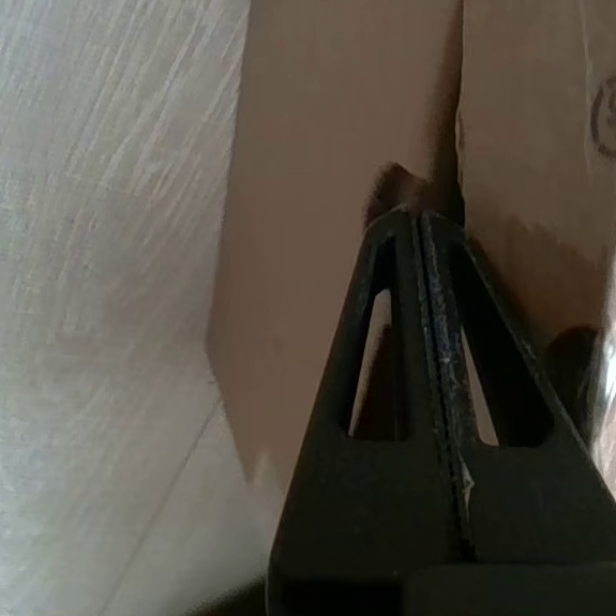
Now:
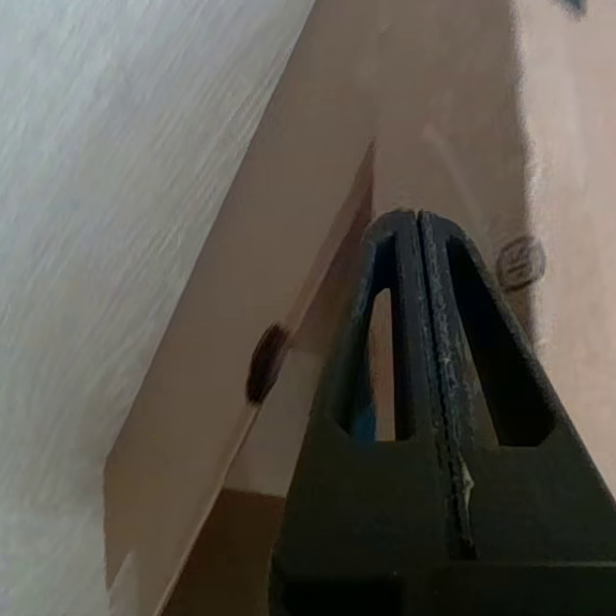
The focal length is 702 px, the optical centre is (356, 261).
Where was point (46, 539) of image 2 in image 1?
[54, 366]
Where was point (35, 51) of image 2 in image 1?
out of view
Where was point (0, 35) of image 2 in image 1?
out of view
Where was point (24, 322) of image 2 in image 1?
out of view
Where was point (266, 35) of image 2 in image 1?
out of view
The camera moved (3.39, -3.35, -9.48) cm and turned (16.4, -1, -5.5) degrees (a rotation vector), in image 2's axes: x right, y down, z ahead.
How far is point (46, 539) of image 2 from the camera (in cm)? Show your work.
In image 1: (54, 366)
Lens distortion: small
Without the rotation = (54, 366) rotated by (-16.4, 1, 5.5) degrees = (25, 552)
Disparity in x = 25 - 46 = -21 px
Pixels from centre = 25 - 356 = -331 px
Depth = (focal length × move right - pixels from centre × move ahead) / disparity = (702 × 3.39 - (-331) × (-9.48)) / (-21) = (2379.78 - 3137.88) / (-21) = -758.1 / (-21) = 36.1 cm
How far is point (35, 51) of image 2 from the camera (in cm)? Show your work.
In image 1: out of view, so can't triangulate
Estimated depth ≈ 27.6 cm
